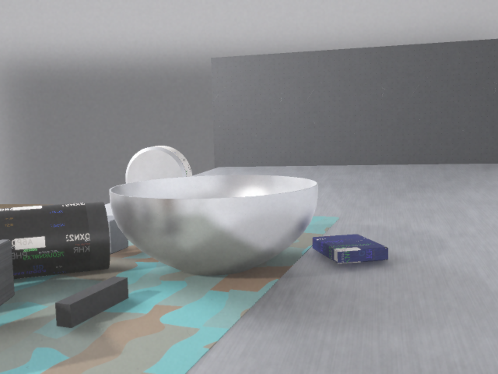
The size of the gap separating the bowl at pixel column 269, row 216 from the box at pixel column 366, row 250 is 1.2 inches.
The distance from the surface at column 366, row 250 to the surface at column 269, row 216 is 4.6 inches.
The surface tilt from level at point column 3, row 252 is 90°.
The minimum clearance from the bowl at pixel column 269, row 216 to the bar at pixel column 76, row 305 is 1.3 inches.
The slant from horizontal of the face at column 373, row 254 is 90°.
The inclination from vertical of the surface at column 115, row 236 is 0°.
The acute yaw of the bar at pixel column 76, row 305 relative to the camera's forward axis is 21°.
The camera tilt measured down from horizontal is 6°.
